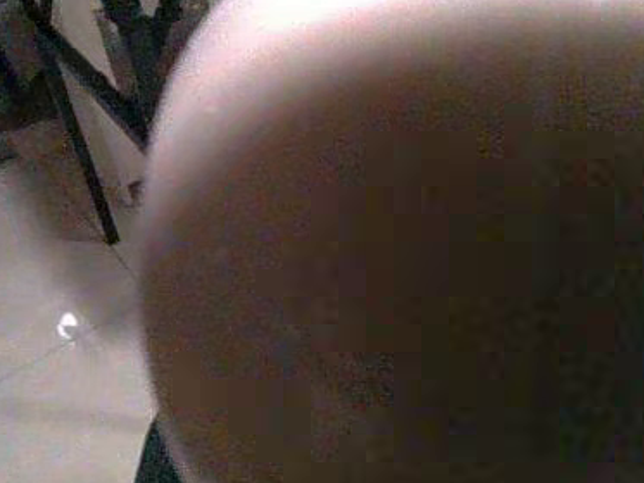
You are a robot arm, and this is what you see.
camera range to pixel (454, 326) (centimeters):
7.6
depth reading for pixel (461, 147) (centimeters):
7.3
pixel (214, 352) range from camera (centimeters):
8.4
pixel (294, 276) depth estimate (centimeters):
7.8
